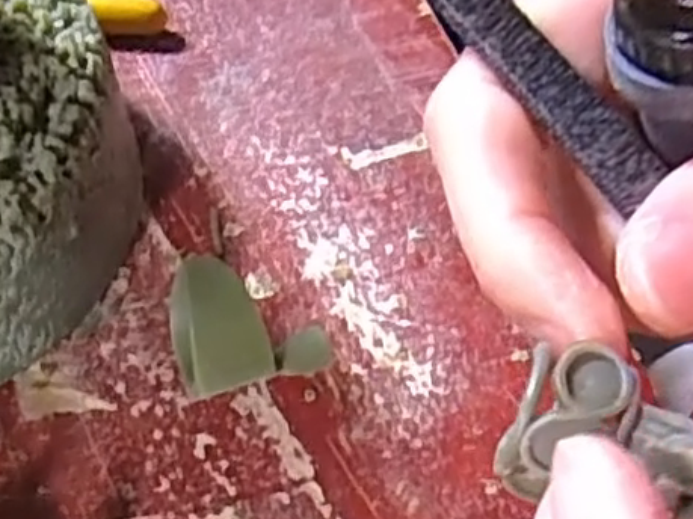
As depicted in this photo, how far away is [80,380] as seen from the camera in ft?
0.602

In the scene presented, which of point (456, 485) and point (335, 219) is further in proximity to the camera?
point (335, 219)

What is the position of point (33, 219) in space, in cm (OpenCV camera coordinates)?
(-5.5, -0.7, 16.3)

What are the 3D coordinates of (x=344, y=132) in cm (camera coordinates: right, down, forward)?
(-0.1, -3.0, 23.2)

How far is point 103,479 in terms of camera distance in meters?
0.172

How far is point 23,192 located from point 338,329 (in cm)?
7.2

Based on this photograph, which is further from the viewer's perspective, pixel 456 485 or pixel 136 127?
pixel 136 127

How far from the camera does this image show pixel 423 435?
0.188 meters

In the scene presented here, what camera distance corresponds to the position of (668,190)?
132 mm

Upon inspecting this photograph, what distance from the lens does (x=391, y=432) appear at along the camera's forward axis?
0.187m

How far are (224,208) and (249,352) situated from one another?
49mm

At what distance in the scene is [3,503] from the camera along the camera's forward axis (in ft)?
0.547

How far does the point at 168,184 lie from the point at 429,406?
78mm

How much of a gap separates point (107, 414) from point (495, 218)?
89mm

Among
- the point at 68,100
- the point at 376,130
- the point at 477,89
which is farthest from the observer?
the point at 376,130

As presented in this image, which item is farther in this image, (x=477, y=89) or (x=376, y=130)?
(x=376, y=130)

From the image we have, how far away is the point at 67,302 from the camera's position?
0.183m

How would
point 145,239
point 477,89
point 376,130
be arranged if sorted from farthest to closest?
1. point 376,130
2. point 145,239
3. point 477,89

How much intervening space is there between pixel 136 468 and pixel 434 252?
82 mm

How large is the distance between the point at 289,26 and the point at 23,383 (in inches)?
4.73

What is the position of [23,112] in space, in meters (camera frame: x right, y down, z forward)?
(-0.058, -0.026, 0.167)

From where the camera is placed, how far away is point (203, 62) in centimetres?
23.8

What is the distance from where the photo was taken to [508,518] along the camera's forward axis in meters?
0.180
